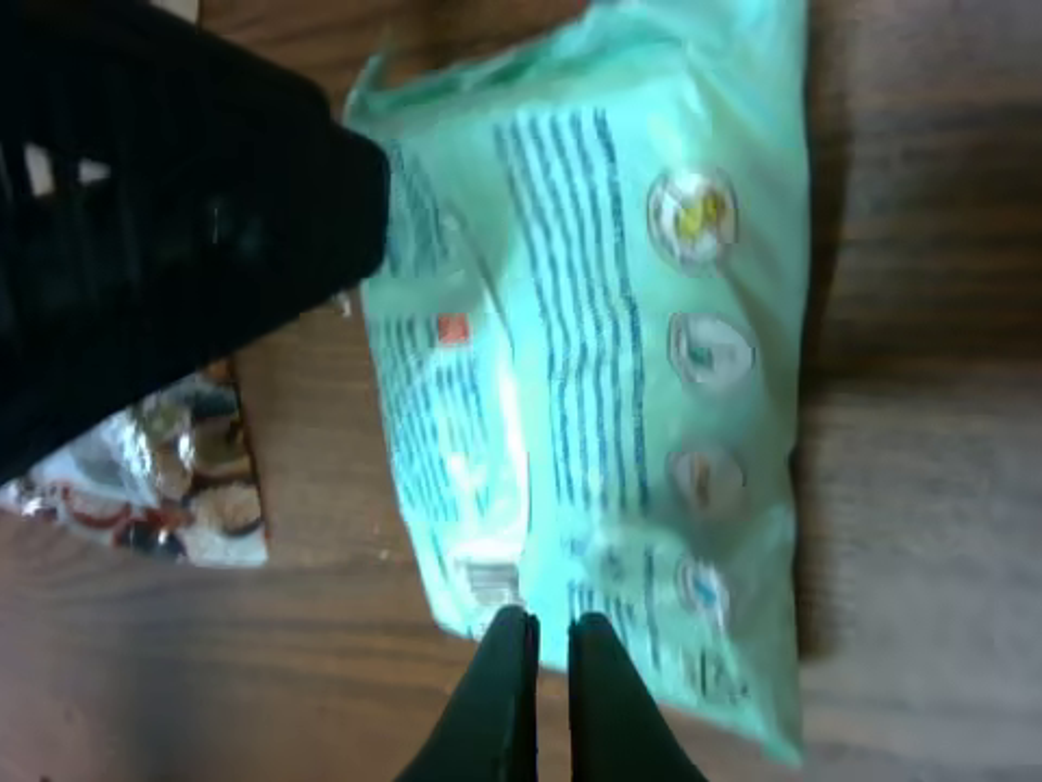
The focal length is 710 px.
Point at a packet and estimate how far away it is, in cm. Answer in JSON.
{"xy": [621, 326], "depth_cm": 10.1}
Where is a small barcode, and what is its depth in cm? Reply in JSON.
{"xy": [491, 581], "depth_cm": 13.6}
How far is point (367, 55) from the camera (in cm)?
13.9
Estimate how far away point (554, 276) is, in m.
0.10
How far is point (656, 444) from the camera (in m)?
0.10
